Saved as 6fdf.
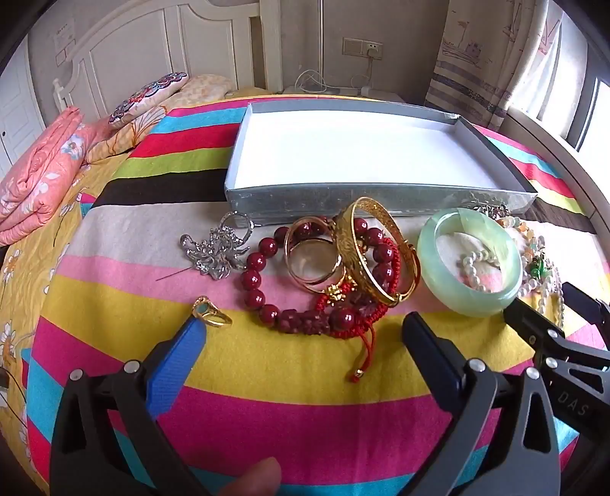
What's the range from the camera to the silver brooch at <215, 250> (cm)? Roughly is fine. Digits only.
13
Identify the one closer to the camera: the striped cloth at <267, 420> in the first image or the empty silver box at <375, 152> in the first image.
striped cloth
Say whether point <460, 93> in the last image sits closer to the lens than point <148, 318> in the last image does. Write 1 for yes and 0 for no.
0
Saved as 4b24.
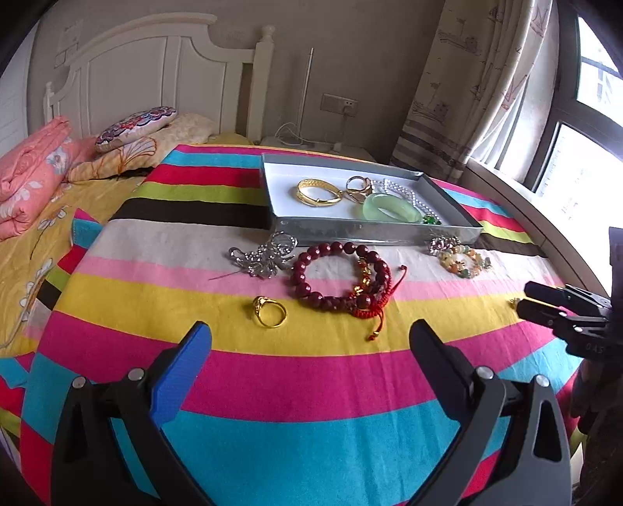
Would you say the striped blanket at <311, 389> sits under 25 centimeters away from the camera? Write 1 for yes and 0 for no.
1
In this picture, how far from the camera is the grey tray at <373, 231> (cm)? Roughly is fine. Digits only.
23
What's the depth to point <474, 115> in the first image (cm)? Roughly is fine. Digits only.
55
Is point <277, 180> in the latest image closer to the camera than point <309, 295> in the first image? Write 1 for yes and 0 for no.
0
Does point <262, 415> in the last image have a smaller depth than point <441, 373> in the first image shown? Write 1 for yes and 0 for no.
0
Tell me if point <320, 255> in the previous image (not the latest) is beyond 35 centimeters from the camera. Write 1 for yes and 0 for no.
0
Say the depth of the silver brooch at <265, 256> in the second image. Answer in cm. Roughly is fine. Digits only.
19
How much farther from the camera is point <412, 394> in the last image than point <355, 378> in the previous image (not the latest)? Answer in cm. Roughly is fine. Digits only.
3
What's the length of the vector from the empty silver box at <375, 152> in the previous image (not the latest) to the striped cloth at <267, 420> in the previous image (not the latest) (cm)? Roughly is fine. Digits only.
23
